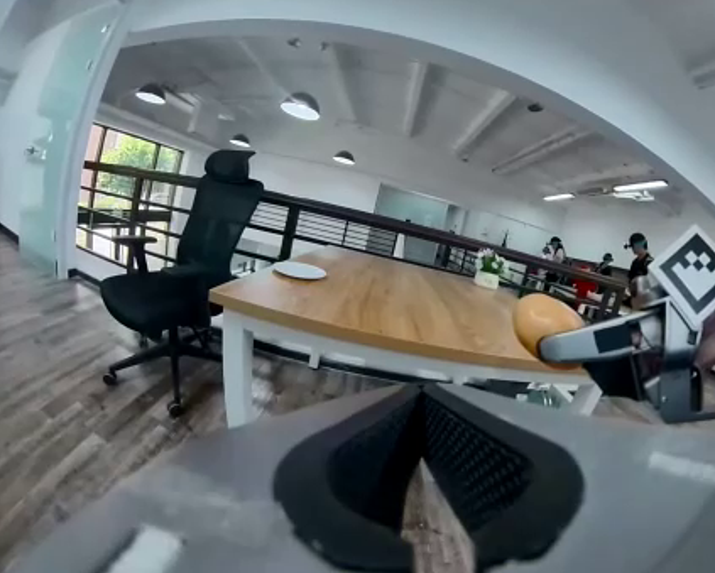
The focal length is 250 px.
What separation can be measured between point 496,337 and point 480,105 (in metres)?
4.598

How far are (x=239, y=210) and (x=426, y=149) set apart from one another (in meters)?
5.428

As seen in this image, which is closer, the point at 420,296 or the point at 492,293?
the point at 420,296

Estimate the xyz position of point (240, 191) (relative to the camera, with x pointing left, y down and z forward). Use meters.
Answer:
(0.576, -0.439, 1.165)

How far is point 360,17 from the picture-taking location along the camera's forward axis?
1.086 metres

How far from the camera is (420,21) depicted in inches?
41.12

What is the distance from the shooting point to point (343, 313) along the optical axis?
535 millimetres

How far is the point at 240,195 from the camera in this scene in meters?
1.162

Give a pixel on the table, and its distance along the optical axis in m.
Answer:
[371, 296], 0.686 m

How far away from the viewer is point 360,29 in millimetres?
1118

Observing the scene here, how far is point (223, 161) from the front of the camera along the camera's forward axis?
1.173 meters

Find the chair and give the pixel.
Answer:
[186,264]

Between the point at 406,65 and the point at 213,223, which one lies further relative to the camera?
the point at 406,65

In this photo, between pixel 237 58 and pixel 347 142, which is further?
pixel 347 142

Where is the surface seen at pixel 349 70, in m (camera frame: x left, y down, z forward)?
(0.296, -3.590, 3.439)

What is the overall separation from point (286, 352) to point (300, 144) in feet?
18.618

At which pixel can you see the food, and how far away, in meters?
[545, 318], 0.203 meters

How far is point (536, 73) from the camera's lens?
1.024 meters

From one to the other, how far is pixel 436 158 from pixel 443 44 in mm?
4684

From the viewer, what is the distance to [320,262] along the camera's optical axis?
0.935 m

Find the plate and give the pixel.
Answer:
[300, 267]
